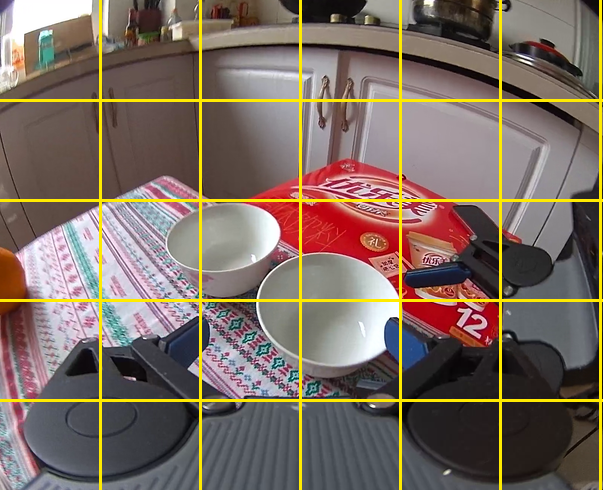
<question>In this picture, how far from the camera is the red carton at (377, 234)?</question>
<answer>It's 38.2 cm away.</answer>
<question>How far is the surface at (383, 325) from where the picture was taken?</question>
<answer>Looks like 21.2 cm.</answer>
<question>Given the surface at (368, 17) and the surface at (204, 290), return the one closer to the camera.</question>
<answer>The surface at (204, 290) is closer to the camera.</answer>
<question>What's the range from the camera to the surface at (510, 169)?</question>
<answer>Roughly 46.1 cm from the viewpoint.</answer>
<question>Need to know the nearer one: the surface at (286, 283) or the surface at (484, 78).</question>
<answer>The surface at (286, 283) is nearer.</answer>
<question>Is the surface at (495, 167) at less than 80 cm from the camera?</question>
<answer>Yes.</answer>
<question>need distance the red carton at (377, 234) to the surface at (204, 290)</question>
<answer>~24.7 cm</answer>
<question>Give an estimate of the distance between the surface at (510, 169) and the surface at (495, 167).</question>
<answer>Around 3.7 cm.</answer>
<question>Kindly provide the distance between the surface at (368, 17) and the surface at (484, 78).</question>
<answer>Close to 33.4 cm.</answer>
